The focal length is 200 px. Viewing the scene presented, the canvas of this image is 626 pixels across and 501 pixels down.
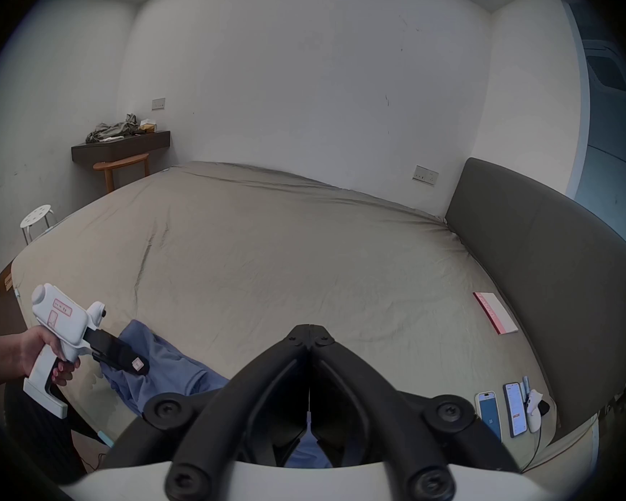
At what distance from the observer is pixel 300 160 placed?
127.7 centimetres

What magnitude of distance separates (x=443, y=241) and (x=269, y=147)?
122.6cm

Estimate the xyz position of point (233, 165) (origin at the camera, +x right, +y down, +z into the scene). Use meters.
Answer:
(-0.569, -0.602, 1.308)

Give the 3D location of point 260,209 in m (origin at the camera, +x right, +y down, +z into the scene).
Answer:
(-0.221, -0.174, 0.838)

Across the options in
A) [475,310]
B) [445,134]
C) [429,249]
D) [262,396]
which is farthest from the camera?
[445,134]

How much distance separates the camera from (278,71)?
95.9 centimetres

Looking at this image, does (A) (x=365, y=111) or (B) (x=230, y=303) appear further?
(A) (x=365, y=111)

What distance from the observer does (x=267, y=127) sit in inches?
46.40

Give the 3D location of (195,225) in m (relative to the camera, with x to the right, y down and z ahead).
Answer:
(-0.415, -0.085, 0.642)

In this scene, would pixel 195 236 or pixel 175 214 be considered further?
pixel 175 214

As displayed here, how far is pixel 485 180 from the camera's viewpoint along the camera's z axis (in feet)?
2.765

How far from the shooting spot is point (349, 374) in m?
0.067

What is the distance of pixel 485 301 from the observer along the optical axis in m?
0.585

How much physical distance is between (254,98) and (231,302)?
1.312 m

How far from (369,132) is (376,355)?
122.5 cm

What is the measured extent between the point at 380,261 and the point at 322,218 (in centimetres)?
32.2

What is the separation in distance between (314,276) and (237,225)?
0.347 m

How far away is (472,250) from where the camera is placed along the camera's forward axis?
35.82 inches

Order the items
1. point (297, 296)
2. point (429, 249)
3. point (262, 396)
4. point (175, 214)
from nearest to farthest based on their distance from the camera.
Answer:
1. point (262, 396)
2. point (297, 296)
3. point (175, 214)
4. point (429, 249)

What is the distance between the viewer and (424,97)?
0.921 meters

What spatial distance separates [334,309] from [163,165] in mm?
1898

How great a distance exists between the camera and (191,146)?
4.254 ft

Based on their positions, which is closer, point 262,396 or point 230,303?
point 262,396
